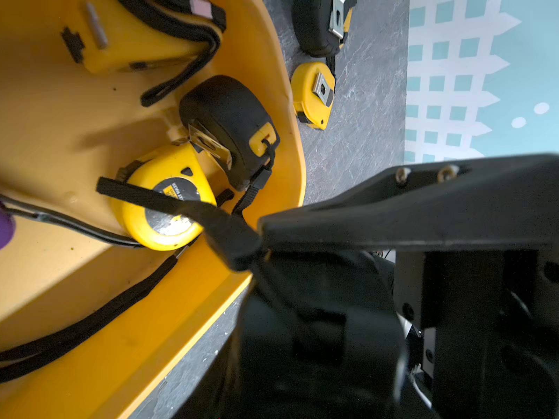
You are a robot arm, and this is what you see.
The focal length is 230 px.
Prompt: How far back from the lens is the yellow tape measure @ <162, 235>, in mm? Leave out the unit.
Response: 158

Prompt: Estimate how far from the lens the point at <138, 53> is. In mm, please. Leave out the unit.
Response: 105

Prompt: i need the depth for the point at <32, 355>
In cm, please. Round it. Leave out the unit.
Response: 15

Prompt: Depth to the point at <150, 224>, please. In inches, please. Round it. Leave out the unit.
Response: 6

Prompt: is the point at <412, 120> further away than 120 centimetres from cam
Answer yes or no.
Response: No.

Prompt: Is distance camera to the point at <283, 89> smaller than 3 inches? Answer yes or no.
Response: No.

